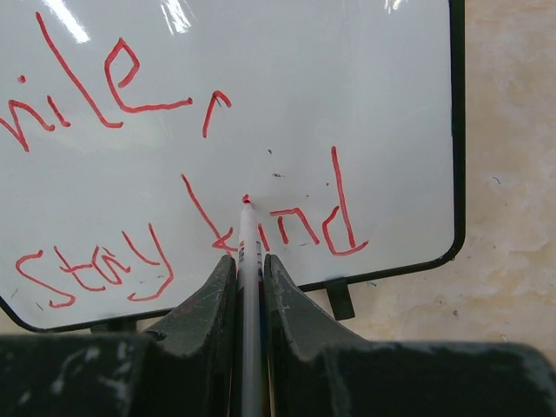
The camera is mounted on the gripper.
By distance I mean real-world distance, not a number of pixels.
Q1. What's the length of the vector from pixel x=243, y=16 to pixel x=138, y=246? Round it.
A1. 14 cm

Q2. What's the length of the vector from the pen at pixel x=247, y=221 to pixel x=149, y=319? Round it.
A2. 14 cm

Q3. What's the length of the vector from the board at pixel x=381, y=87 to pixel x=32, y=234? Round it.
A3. 21 cm

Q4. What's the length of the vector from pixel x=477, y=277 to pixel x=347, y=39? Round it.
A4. 18 cm

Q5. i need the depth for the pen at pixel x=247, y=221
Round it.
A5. 18 cm

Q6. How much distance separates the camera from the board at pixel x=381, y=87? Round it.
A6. 17 cm

